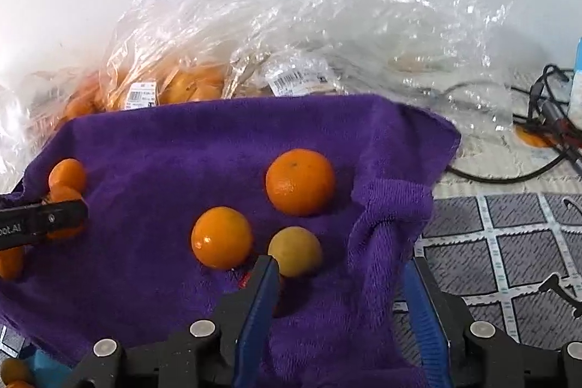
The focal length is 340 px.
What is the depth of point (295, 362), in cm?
13.5
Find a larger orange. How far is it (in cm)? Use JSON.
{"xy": [300, 182], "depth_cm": 18.7}
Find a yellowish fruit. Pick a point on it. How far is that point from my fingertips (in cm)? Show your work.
Where the fingertips would meet: at (343, 271), depth ~ 12.9 cm
Yellowish fruit: at (294, 251), depth ~ 15.9 cm
Forward = object depth - fingertip depth = 15.9 - 12.9 = 3.0 cm
Right of the fingertips ~ -2.3 cm
Down from the fingertips ~ -0.1 cm
Straight-line distance = sqrt(forward**2 + right**2 + down**2) = sqrt(3.0**2 + (-2.3)**2 + (-0.1)**2) = 3.8 cm
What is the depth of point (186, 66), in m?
0.32
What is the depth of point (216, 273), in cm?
17.2
